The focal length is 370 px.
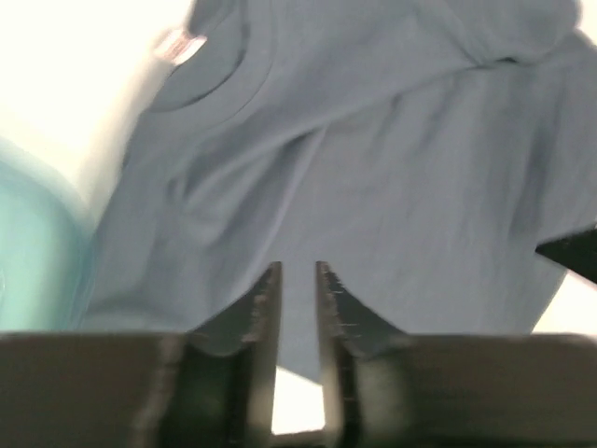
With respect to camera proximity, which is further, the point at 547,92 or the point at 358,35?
the point at 547,92

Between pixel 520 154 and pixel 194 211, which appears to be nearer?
pixel 194 211

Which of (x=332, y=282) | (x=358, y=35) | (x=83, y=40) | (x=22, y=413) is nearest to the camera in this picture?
(x=22, y=413)

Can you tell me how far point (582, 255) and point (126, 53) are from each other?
0.438m

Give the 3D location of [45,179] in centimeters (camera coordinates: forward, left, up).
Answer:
(29.0, 20.6, 3.8)

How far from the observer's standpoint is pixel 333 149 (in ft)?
1.140

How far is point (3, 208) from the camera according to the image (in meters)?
0.285

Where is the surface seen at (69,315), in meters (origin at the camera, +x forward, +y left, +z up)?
(0.317, 0.204, -0.077)

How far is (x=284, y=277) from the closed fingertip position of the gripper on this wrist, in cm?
21.5

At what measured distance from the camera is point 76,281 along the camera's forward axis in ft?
1.027

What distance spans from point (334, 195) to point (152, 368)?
33.1 centimetres

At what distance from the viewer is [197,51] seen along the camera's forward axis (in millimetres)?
300

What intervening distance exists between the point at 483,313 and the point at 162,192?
1.264 ft

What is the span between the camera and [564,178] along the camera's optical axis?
1.405ft

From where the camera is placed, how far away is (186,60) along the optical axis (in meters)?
0.299

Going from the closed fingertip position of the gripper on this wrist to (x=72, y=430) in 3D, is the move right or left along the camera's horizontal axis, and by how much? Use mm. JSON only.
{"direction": "left", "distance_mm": 17}

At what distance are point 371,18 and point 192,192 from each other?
227 mm

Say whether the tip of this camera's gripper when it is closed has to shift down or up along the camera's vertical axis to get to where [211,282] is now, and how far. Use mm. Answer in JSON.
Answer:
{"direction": "down", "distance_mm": 34}

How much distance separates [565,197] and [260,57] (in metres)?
0.390

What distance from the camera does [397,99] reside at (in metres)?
0.353

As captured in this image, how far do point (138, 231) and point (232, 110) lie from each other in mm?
133

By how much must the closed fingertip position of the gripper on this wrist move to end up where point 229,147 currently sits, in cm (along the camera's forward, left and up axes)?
(17.2, 6.2, 8.7)

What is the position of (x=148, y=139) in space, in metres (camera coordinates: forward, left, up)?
(0.305, 0.128, 0.073)

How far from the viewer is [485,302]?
43.5cm

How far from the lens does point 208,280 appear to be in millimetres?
342

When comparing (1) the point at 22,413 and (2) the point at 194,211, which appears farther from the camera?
(2) the point at 194,211

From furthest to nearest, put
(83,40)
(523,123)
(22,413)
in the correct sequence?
(523,123), (83,40), (22,413)
